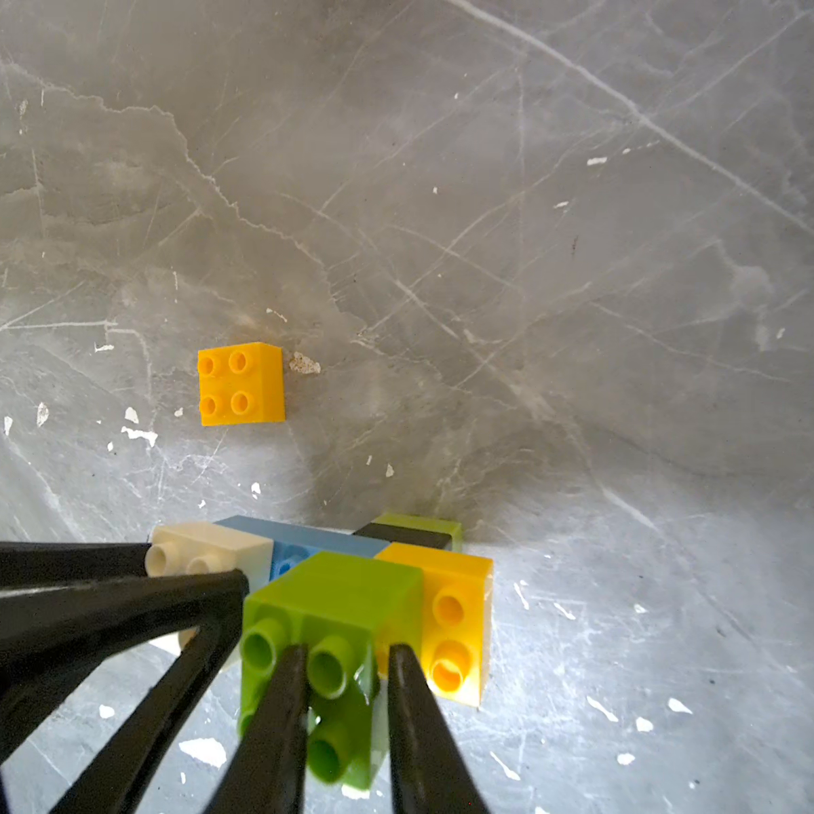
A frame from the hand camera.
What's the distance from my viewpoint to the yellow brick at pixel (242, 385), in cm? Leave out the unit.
17.9
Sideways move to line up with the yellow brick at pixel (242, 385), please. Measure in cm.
left by 4.1
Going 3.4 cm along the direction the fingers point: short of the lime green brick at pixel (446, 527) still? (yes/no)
yes
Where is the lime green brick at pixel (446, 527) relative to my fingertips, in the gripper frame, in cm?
right by 3.6, down by 2.1, forward by 6.6
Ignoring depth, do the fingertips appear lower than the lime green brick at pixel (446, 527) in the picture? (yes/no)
yes
